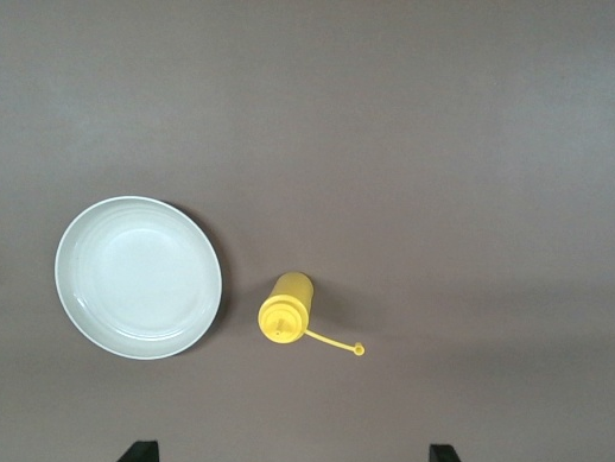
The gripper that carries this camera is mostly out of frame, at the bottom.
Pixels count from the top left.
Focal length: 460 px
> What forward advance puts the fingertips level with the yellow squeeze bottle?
10.1 inches
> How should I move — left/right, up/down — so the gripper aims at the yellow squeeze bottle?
left: 1.0 inches, up: 0.3 inches
